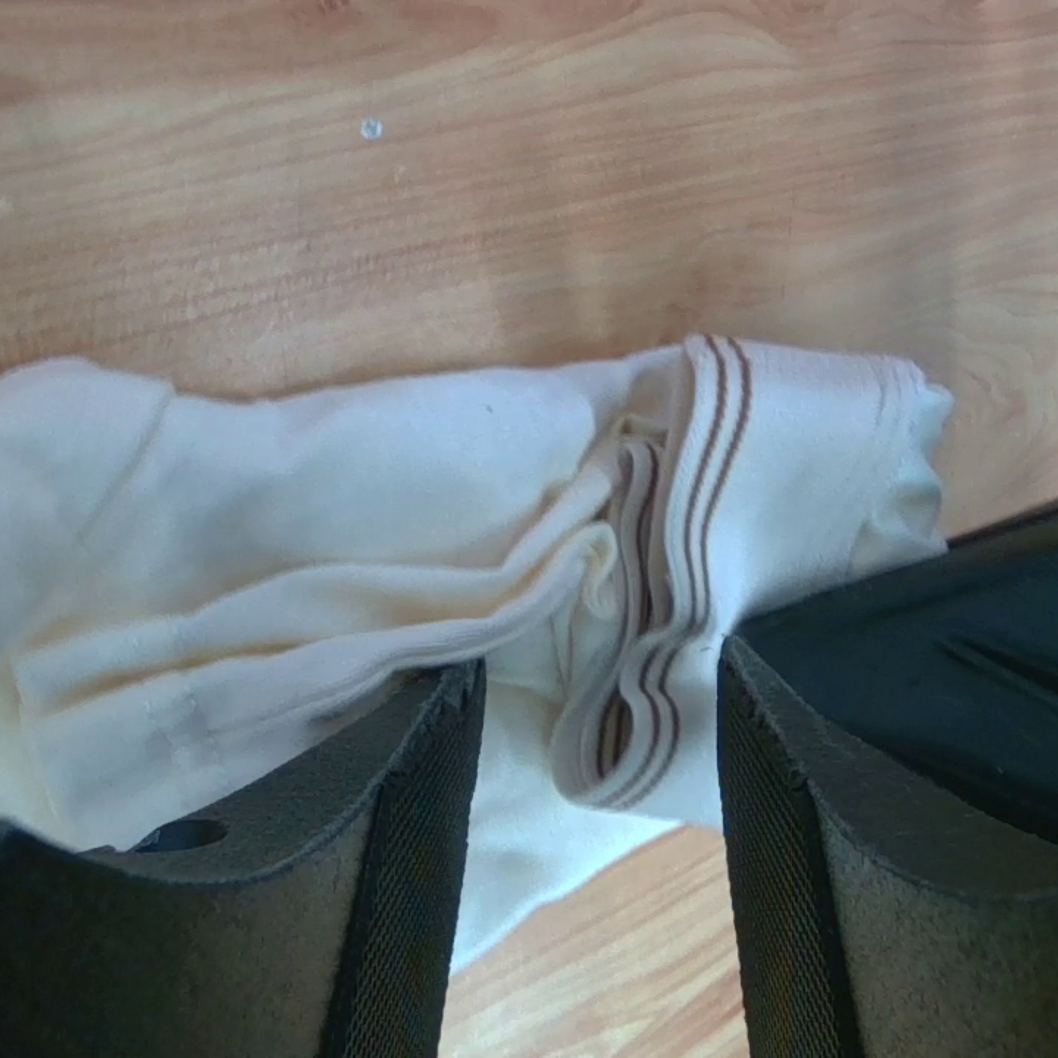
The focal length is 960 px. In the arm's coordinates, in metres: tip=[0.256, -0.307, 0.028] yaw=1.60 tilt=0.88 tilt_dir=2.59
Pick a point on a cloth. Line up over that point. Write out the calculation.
Cloth: at (69, 607)
Where the gripper would land: (590, 656)
Offset right in the picture ≈ -0.071 m
Offset up in the picture ≈ 0.015 m
Picture right, in the arm's axes = (cos(yaw), sin(yaw)) = (cos(1.60), sin(1.60)) = (-0.029, 1.000)
Picture up, in the arm's axes = (-sin(yaw), cos(yaw)) = (-1.000, -0.029)
Move = offset right × picture right + offset up × picture up = -0.071 × (-0.029, 1.000) + 0.015 × (-1.000, -0.029) = (-0.013, -0.071) m
Target = tip + move = (0.256, -0.307) + (-0.013, -0.071) = (0.243, -0.378) m
Length of the move = √((-0.013)² + (-0.071)²) = 0.072 m
Already lined up (within 0.02 m)? 0.072 ≥ 0.02, so no
